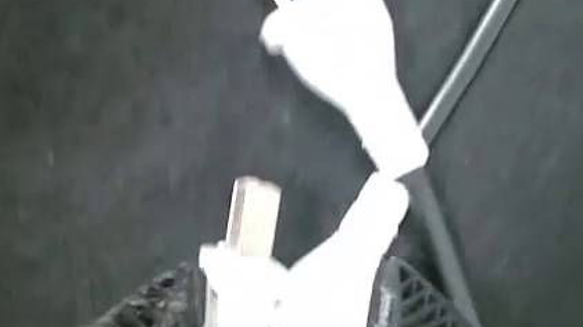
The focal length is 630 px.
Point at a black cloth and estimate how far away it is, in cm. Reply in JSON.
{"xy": [50, 83], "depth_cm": 12.8}
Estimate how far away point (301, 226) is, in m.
0.131
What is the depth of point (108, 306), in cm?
13.2
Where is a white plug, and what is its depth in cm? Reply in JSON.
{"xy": [335, 35], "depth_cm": 11.5}
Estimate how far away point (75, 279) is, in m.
0.131
